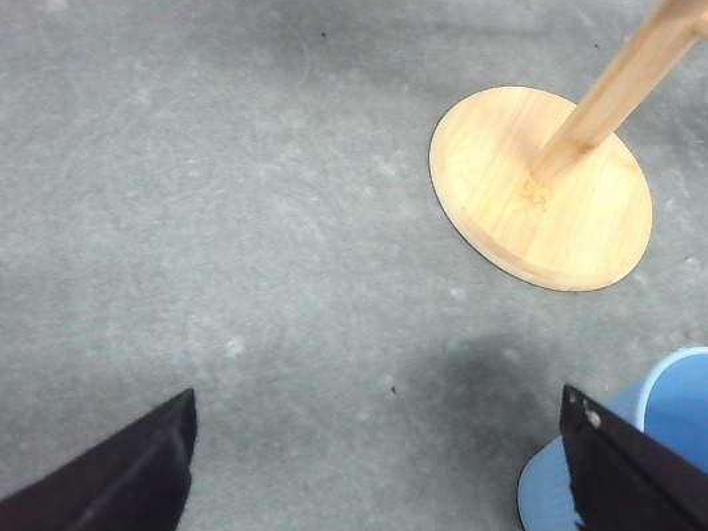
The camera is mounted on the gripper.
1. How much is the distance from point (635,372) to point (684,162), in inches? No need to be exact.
Roughly 7 inches.
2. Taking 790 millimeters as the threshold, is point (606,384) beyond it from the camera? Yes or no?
No
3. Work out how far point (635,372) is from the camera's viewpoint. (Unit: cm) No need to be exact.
34 centimeters or so.
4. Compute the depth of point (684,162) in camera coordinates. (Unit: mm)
I'd estimate 439 millimeters.
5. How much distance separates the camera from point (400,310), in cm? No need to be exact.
It's 32 centimeters away.
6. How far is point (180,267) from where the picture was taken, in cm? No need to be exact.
I'd estimate 30 centimeters.
